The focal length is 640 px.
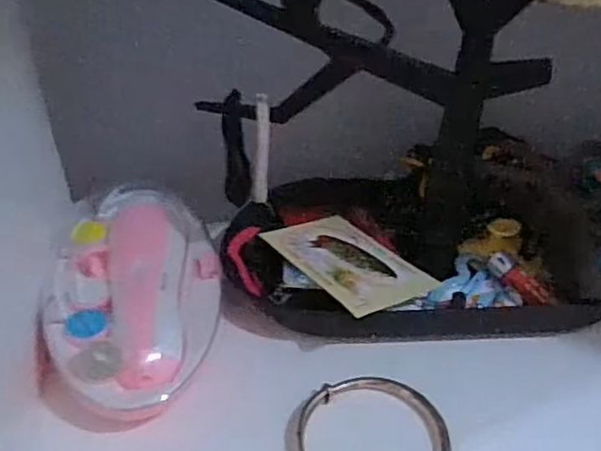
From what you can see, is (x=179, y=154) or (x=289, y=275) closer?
(x=289, y=275)

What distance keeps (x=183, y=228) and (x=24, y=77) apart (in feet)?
0.348

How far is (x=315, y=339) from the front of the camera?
1.079ft

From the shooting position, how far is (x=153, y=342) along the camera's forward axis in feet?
0.930

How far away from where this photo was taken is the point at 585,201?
335 millimetres

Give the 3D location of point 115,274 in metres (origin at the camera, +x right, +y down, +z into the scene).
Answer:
(-0.090, 0.024, 0.315)

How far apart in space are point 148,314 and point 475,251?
181 mm

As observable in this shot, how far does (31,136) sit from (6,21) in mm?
54

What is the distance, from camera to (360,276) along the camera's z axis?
0.316 metres

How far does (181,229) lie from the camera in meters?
0.345

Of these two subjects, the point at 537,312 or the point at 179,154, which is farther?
the point at 179,154

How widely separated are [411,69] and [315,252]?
4.18 inches

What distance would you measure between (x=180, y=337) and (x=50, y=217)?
95mm

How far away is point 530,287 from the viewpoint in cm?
33.1

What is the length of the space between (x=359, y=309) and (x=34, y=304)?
0.146 m

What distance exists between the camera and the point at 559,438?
0.307m

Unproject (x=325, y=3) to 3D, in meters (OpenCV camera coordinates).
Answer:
(0.011, -0.094, 0.270)

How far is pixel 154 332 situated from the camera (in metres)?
0.287

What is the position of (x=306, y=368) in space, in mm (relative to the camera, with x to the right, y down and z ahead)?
(3, 71, 319)

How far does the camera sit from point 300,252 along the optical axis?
0.334 m
